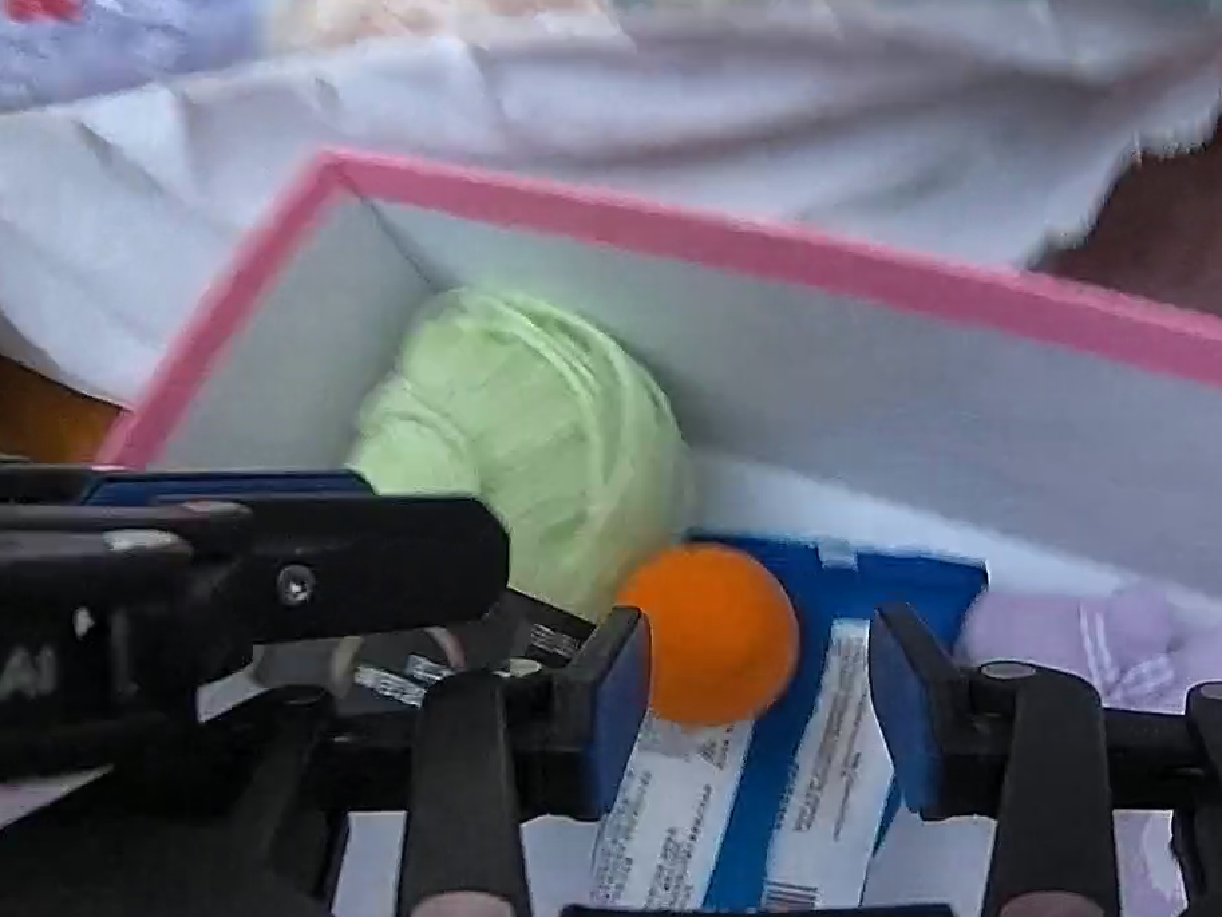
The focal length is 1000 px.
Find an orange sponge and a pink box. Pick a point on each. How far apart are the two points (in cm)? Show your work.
Orange sponge: at (718, 611), depth ≈ 20.2 cm
Pink box: at (1068, 435), depth ≈ 18.2 cm
Gap across the image ≈ 7.6 cm
Depth gap = 20.2 − 18.2 = 2.0 cm
Total distance = √(gap across the image² + depth gap²) = √(7.6² + 2.0²) = 7.9 cm
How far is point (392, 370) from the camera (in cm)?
25.0
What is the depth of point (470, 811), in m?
0.071
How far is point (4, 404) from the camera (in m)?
0.372
